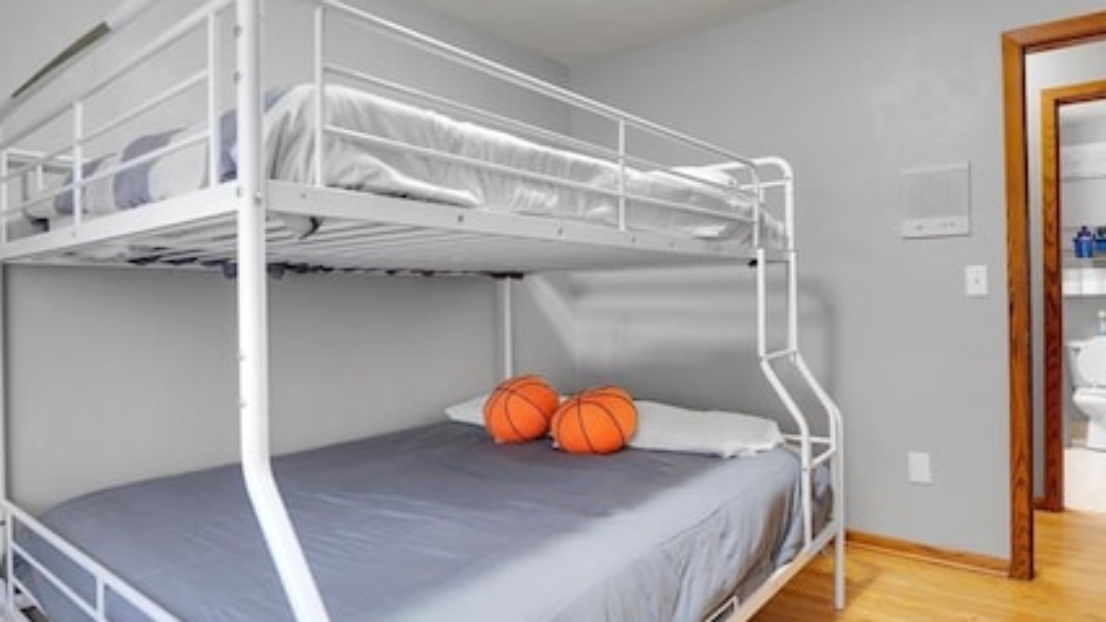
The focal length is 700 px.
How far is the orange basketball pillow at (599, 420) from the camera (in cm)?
228.3
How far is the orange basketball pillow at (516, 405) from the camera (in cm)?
245.5
